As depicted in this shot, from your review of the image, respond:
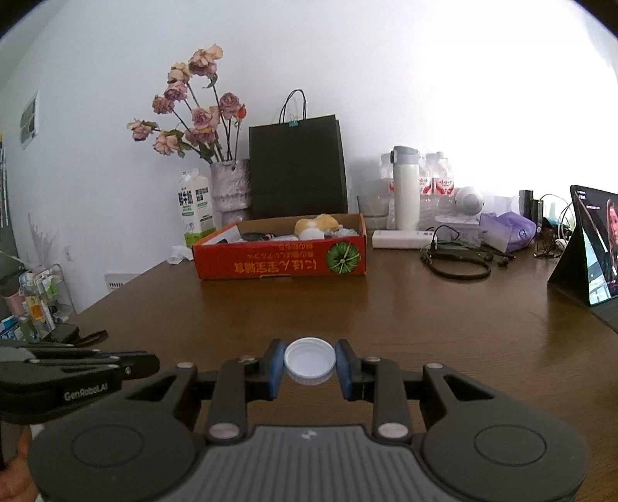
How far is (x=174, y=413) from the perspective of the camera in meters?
0.06

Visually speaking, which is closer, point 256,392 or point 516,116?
point 256,392

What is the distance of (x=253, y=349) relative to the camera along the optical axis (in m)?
0.32

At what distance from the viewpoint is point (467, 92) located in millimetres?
605

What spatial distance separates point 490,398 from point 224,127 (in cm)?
83.0

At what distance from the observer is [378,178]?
77.2 centimetres

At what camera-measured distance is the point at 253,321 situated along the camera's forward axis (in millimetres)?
382

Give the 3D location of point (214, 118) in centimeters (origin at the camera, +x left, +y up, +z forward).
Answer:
(25.0, 41.0, 62.8)

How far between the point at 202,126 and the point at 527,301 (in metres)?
0.79

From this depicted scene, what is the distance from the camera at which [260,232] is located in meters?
0.72

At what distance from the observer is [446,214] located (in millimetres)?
713

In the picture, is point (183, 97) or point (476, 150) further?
point (476, 150)

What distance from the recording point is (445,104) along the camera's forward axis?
64.1 centimetres

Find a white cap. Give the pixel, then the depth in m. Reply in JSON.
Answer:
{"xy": [310, 360], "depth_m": 0.123}

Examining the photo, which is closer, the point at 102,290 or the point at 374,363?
the point at 374,363

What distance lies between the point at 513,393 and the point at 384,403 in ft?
0.76

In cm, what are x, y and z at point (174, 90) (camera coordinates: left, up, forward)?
(34.3, 46.7, 54.6)

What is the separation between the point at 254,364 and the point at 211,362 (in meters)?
0.23
